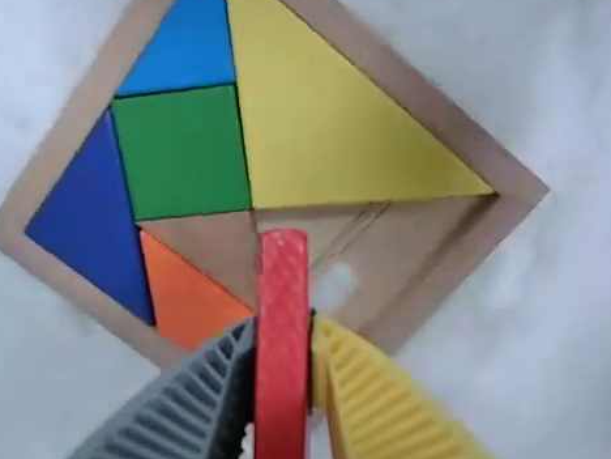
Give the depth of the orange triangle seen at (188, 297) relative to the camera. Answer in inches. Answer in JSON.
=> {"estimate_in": 7.3}
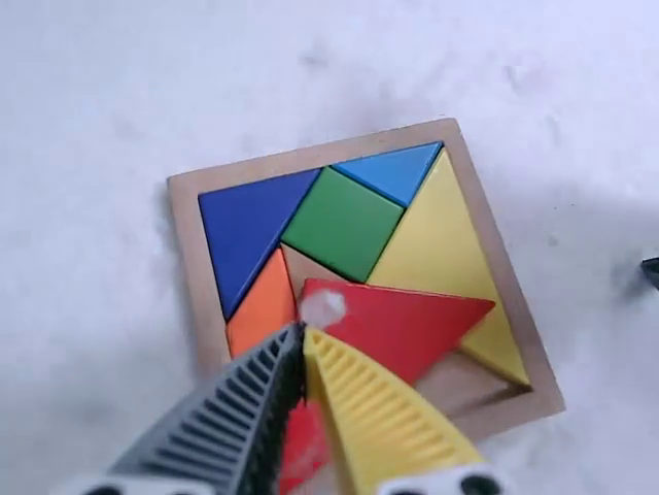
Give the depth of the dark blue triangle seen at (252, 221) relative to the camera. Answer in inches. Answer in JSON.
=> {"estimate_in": 7.0}
